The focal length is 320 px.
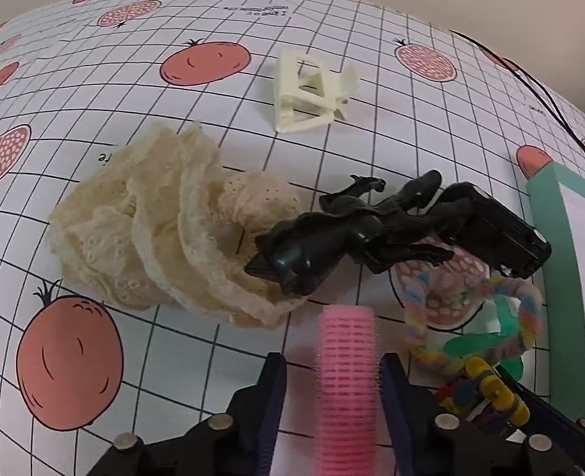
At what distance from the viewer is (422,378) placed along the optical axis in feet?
0.409

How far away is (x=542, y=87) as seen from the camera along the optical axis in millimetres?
286

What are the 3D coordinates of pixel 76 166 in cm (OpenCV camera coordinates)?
(-13.0, -4.7, 15.7)

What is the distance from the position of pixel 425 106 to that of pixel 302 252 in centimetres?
17.6

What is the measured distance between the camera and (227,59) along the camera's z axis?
0.210 meters

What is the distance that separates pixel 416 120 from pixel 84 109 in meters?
0.234

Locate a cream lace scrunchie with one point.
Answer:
(165, 220)

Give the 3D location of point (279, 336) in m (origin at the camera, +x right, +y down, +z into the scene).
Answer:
(-0.006, 0.040, 0.128)

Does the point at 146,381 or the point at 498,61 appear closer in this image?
the point at 146,381

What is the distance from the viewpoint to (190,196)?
0.306 feet

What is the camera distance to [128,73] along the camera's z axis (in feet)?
0.650

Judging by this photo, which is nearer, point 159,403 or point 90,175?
point 159,403

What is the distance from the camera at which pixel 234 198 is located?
5.10 inches

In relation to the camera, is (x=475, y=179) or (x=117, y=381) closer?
(x=117, y=381)

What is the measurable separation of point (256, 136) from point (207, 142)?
6.7cm

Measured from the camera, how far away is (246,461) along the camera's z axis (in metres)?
0.064

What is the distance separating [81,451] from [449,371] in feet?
0.552

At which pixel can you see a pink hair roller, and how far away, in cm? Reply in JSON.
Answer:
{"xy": [346, 391], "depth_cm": 10.1}

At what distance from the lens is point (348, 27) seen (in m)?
0.256

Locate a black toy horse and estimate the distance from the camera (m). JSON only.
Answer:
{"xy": [346, 235], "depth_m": 0.116}
